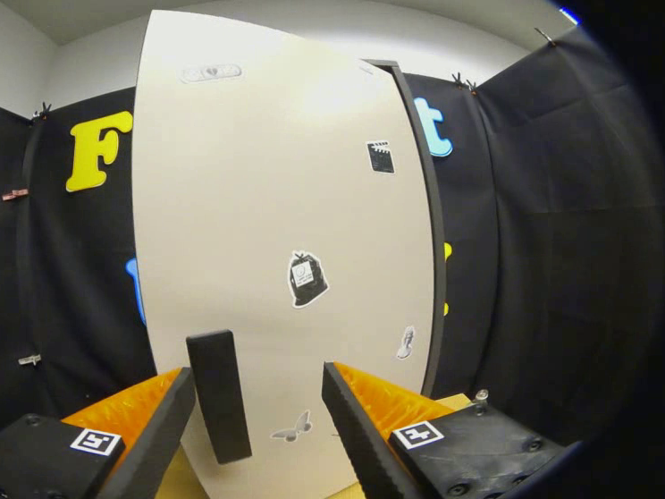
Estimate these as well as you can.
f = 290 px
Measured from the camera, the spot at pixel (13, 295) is 51 centimeters away.
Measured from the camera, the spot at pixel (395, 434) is 8 centimeters away.
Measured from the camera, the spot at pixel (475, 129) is 103 centimeters away.
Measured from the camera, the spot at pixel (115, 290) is 71 centimeters away.
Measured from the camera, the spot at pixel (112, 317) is 70 centimeters away.
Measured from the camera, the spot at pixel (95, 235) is 69 centimeters away.
